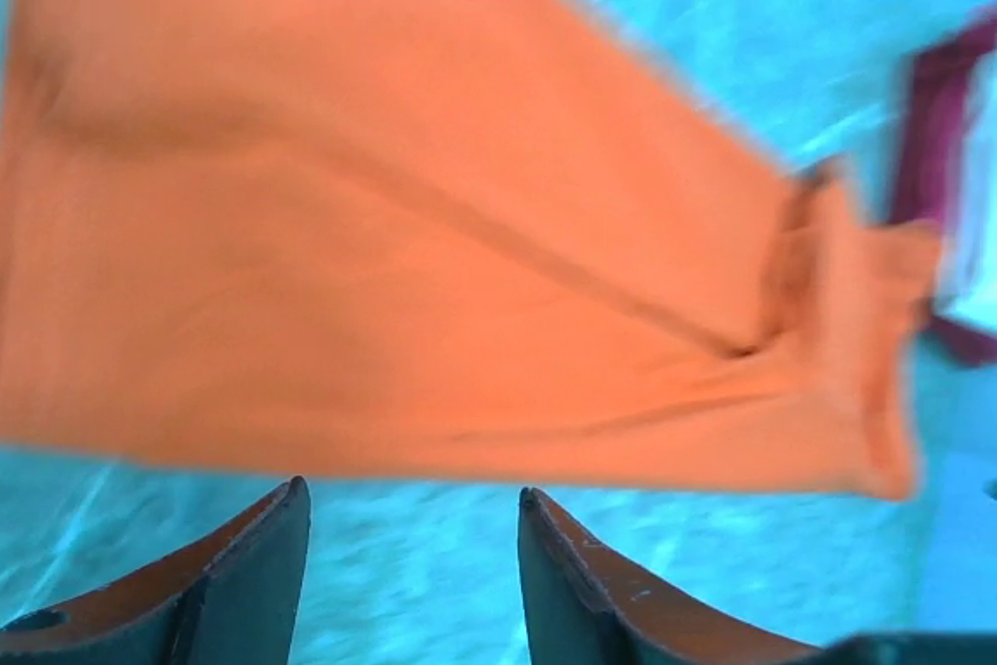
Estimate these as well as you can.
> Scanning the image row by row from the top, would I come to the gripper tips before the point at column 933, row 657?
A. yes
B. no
A
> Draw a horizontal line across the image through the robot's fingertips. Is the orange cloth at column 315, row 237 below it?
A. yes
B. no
B
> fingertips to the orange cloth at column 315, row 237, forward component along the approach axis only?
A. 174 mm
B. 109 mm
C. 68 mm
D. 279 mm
B
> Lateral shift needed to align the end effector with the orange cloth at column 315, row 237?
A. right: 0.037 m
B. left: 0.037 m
B
